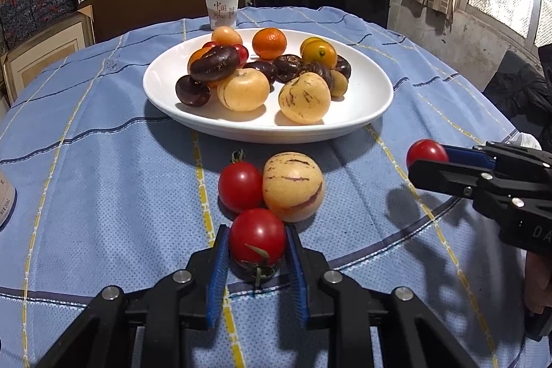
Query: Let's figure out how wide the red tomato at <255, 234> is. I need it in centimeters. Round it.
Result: around 3 cm
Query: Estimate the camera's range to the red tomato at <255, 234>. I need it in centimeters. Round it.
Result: around 10 cm
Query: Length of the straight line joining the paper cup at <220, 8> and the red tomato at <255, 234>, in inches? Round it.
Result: around 18 in
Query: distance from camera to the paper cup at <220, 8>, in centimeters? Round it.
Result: around 38 cm
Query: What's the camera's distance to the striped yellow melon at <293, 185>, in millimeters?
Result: around 121 mm
